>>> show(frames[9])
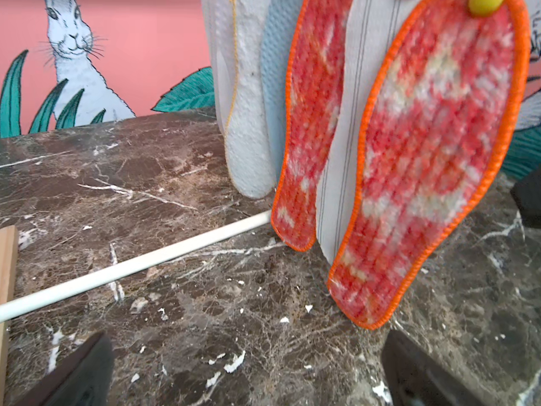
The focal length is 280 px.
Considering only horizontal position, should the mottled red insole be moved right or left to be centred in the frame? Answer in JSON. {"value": "left"}
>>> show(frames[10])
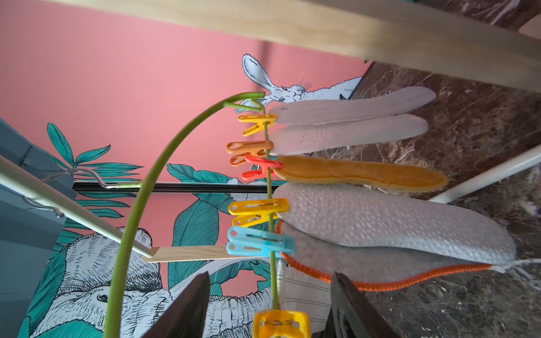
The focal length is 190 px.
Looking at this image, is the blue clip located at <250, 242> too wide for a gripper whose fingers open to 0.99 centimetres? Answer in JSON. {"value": true}
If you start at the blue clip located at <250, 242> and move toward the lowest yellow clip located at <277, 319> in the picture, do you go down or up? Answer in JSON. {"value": "down"}
